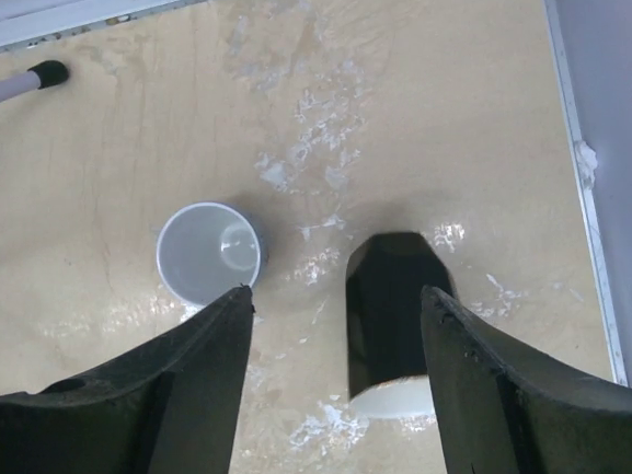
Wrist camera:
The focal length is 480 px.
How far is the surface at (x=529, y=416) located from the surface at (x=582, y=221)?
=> about 13.4 inches
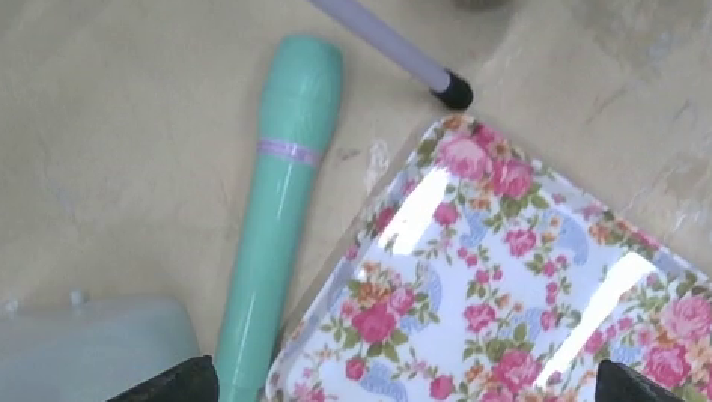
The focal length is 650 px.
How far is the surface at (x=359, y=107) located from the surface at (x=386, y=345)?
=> about 5.7 inches
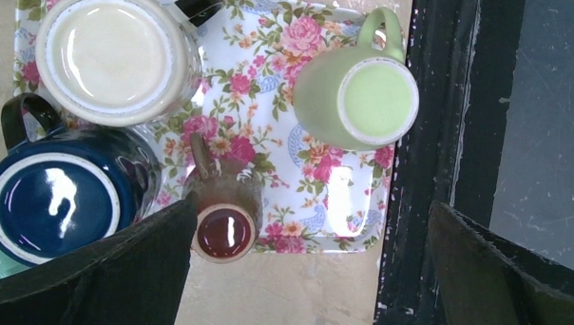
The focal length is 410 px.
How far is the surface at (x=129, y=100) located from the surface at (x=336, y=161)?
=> about 7.2 inches
